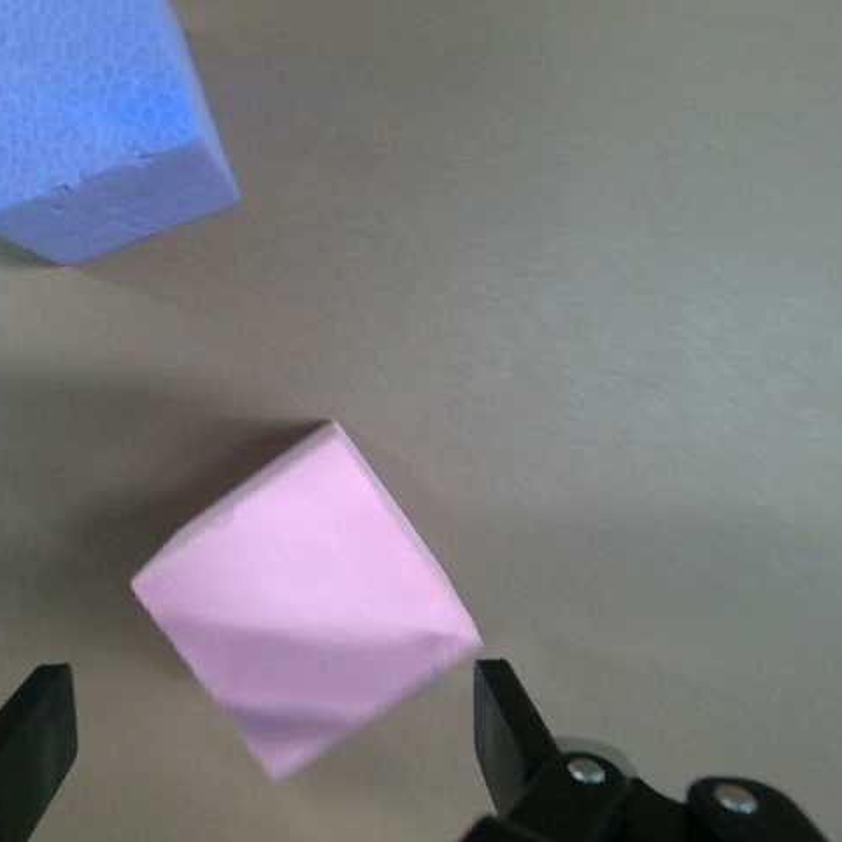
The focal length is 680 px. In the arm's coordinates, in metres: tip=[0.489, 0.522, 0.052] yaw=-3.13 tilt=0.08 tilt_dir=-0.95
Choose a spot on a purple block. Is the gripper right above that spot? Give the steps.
Purple block: at (64, 121)
Spot straight below the gripper: (277, 670)
Gap right in the picture ≈ -0.044 m
Gap up in the picture ≈ 0.128 m
Picture right, in the arm's axes = (cos(yaw), sin(yaw)) = (cos(-3.13), sin(-3.13)) = (-1.000, -0.012)
Picture up, in the arm's axes = (-sin(yaw), cos(yaw)) = (0.012, -1.000)
Move = gap right * picture right + gap up * picture up = -0.044 * (-1.000, -0.012) + 0.128 * (0.012, -1.000) = (0.046, -0.127) m
Target = tip + move = (0.489, 0.522) + (0.046, -0.127) = (0.535, 0.395) m
Length of the move = sqrt(0.046^2 + (-0.127)^2) = 0.135 m
Lined up (within 0.02 m)? 0.135 >= 0.02, so no
